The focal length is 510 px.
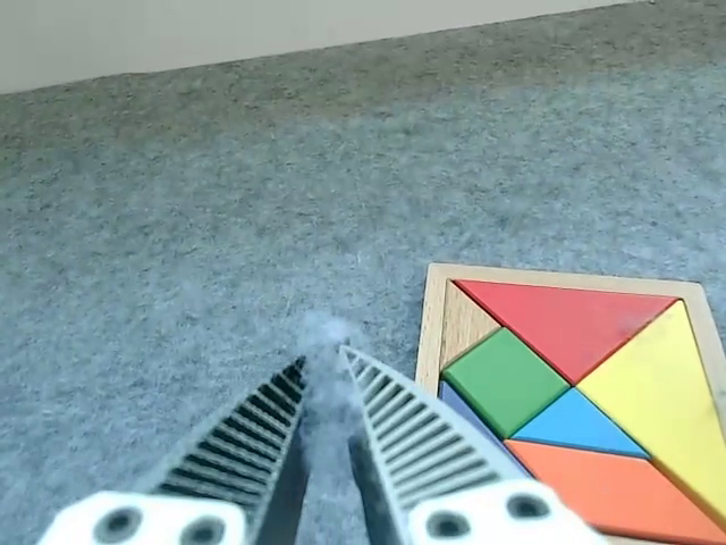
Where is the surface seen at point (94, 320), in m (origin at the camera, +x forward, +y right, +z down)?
(0.245, -0.127, 0.023)

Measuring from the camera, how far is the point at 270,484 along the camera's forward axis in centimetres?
8.6

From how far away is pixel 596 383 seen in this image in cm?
19.6

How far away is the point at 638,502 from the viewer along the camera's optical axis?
0.550 ft

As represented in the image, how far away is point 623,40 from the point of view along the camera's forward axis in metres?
0.392

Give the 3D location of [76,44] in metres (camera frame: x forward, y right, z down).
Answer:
(0.391, -0.217, -0.173)

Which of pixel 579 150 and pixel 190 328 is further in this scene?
pixel 579 150

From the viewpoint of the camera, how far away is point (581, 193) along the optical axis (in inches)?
11.09

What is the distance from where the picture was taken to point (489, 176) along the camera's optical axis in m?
0.296

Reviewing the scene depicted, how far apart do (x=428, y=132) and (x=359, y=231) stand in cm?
9.8

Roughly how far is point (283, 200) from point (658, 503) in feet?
0.735

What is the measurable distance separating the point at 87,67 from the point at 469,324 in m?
0.368

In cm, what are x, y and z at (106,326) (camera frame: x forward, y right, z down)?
(24.2, -12.1, 2.6)

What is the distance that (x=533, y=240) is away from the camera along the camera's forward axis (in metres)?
0.261

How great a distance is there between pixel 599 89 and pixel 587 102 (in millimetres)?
20

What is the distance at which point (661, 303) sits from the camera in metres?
0.219

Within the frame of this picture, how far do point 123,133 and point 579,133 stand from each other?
0.300m

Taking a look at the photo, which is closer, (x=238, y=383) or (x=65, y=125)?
(x=238, y=383)

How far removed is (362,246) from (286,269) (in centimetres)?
4.1

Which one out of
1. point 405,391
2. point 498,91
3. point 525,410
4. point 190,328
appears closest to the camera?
point 405,391

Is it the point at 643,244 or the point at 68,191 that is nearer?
the point at 643,244

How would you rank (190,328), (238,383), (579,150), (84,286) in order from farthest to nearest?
(579,150), (84,286), (190,328), (238,383)

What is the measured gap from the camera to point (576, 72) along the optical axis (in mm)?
366
